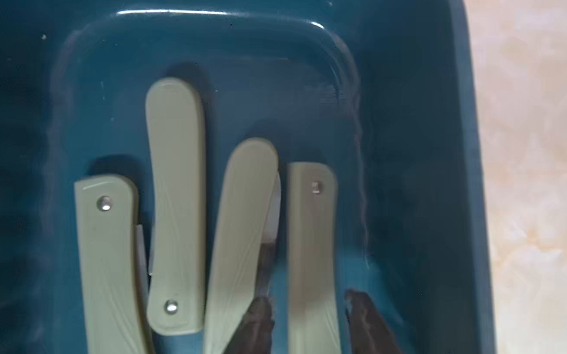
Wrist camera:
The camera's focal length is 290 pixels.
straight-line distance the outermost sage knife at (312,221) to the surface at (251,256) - 30 mm
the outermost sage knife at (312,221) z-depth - 131 mm
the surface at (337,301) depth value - 138 mm
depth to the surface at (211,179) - 137 mm
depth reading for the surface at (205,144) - 136 mm
